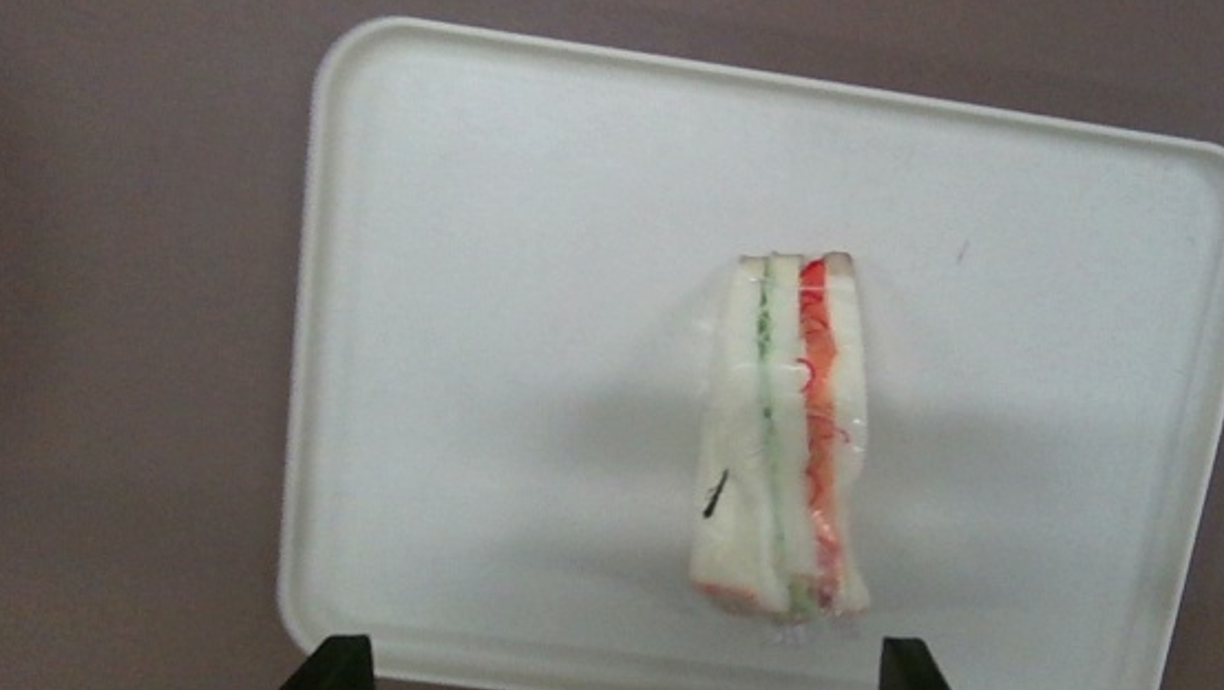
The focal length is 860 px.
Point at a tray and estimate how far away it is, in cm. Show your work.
Position in the image: (496, 231)
Edges: (295, 333), (1211, 468)
Size in pixels = √((1211 − 295)² + (468 − 333)²) = 926 px
Physical size ≈ 38.1 cm
Distance from the camera = focal length × physical size / size in pixels = 860 × 38.1 / 926 = 35.4 cm
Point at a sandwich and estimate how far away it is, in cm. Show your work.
Position in the image: (785, 436)
Edges: (776, 256), (780, 620)
Size in pixels = √((780 − 776)² + (620 − 256)²) = 364 px
Physical size ≈ 14.2 cm
Distance from the camera = focal length × physical size / size in pixels = 860 × 14.2 / 364 = 33.5 cm
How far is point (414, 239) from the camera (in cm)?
33.7
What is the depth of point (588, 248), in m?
0.34
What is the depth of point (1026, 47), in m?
0.33
